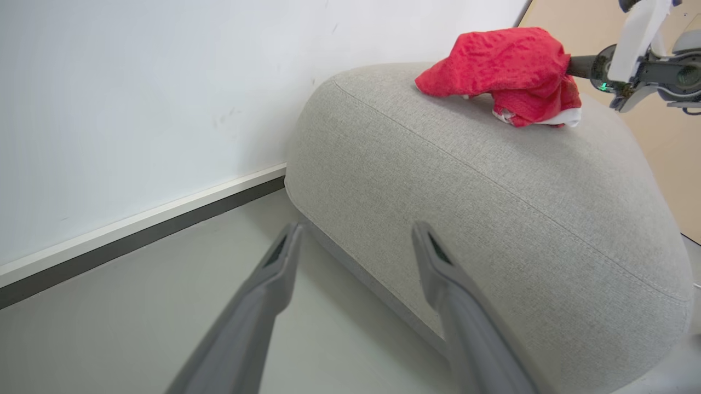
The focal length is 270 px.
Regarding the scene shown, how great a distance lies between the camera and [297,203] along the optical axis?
47.3cm

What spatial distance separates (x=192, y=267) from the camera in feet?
1.506

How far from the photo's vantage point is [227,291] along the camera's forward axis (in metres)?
0.447

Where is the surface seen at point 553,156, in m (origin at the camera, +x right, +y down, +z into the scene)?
(0.245, -0.064, 0.316)

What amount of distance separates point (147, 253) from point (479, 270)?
0.520 meters

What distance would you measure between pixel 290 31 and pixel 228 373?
1.642 feet

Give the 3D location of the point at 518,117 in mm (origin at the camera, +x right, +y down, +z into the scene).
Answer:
(214, -116, 334)

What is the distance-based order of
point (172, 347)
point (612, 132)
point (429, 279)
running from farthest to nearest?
point (612, 132), point (172, 347), point (429, 279)

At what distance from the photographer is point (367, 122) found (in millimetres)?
348

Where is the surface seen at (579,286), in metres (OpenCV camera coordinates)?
(0.226, 0.077, 0.256)

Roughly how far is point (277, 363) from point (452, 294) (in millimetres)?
399

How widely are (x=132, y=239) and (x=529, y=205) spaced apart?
57.3cm

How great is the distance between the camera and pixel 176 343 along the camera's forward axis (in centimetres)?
37.1

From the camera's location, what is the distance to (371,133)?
34.5cm

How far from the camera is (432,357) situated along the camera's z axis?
0.460m

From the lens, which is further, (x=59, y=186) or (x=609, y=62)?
(x=59, y=186)

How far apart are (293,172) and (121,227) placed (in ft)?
0.906

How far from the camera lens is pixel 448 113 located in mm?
342

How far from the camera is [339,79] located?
15.27 inches

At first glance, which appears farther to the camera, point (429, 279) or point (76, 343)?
point (76, 343)

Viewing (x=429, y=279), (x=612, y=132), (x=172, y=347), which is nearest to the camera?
(x=429, y=279)

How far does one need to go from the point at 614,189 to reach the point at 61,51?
61.5 cm

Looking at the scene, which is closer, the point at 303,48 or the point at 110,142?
the point at 110,142
